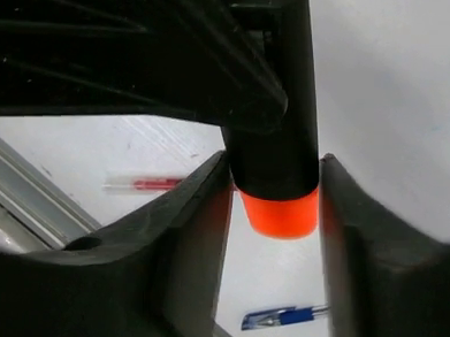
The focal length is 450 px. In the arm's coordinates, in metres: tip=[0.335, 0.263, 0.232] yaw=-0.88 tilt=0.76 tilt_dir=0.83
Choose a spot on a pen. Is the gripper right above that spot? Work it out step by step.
Pen: pixel (280, 315)
Where the gripper would land: (274, 162)
Gap right in the picture ~ -0.032 m
Gap up in the picture ~ -0.189 m
Picture right, in the arm's axes = (cos(yaw), sin(yaw)) = (cos(-0.88), sin(-0.88)) = (0.637, -0.771)
Picture up, in the arm's axes = (-sin(yaw), cos(yaw)) = (0.771, 0.637)
Move = gap right * picture right + gap up * picture up = -0.032 * (0.637, -0.771) + (-0.189) * (0.771, 0.637) = (-0.166, -0.096) m
Goal = tip + move = (0.335, 0.263) + (-0.166, -0.096) = (0.169, 0.167) m
Length of the move = sqrt((-0.166)**2 + (-0.096)**2) = 0.192 m
Lined up (within 0.02 m)? 0.192 >= 0.02, so no
